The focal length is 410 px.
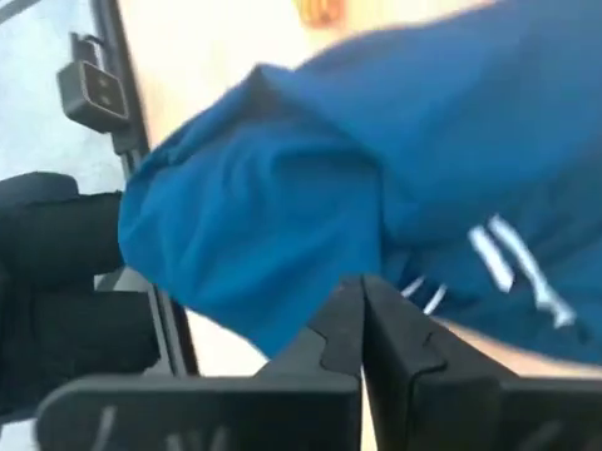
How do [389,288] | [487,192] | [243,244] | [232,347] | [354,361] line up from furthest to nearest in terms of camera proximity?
[232,347], [243,244], [487,192], [389,288], [354,361]

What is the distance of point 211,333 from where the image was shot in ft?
1.06

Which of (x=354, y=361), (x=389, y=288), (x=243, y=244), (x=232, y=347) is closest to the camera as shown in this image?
(x=354, y=361)

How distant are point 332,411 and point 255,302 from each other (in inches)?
7.22

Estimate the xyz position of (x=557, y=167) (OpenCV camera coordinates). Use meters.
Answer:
(0.113, -0.026, 0.173)

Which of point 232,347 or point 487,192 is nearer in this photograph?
point 487,192

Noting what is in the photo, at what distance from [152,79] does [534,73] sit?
1.048 feet

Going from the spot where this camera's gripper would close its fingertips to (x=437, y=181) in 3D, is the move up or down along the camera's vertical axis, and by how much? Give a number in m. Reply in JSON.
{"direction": "up", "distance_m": 0.037}

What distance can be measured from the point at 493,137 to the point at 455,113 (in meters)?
0.02

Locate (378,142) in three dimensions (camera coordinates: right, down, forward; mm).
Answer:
(32, -34, 165)

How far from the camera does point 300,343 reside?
6.6 centimetres

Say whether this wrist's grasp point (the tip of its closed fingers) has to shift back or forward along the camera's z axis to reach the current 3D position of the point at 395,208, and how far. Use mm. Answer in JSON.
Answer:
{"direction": "forward", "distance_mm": 66}

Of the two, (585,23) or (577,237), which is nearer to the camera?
(585,23)

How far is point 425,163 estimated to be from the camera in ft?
0.54

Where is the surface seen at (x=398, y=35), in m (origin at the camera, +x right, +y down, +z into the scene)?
(0.058, -0.112, 0.236)

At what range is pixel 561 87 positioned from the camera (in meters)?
0.18

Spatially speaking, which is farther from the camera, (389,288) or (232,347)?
(232,347)

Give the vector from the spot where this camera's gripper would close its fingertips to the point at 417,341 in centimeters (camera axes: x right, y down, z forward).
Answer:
(0.4, 0.0, -4.2)

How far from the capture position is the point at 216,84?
1.159 feet

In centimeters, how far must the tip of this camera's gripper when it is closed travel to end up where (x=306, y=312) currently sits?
9.9

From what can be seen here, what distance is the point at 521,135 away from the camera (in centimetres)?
17.4

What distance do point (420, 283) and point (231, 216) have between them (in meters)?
0.11

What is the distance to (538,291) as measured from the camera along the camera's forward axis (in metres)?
0.22

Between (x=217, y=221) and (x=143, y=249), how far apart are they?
2.01 inches

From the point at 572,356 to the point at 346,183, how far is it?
0.17m

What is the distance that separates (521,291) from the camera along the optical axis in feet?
0.74

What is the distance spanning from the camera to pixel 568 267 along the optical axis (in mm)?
228
